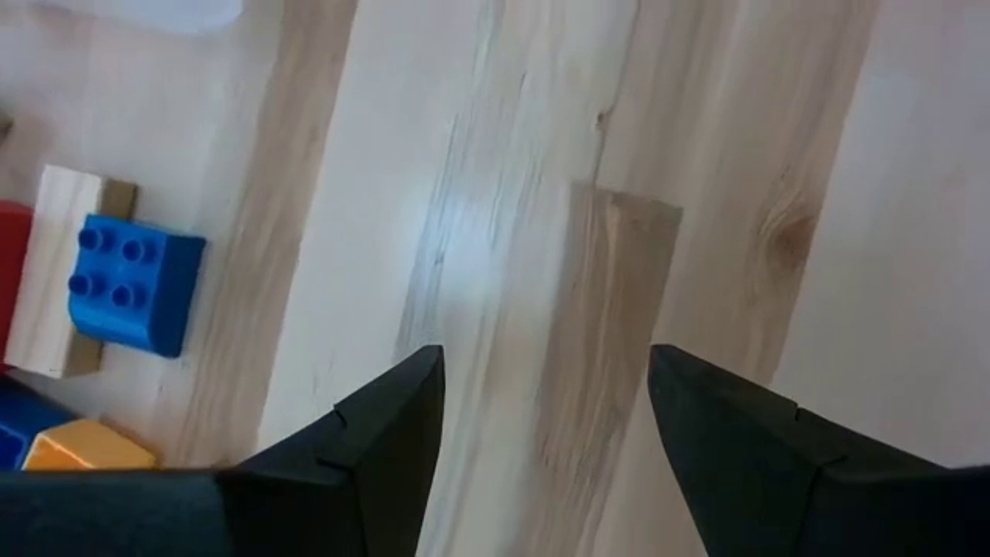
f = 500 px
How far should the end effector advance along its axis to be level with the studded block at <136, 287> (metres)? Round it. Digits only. 0.06
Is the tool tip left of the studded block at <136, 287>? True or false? false
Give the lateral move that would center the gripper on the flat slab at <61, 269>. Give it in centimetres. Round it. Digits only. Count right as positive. -17
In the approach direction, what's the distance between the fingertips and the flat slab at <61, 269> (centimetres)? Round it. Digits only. 7
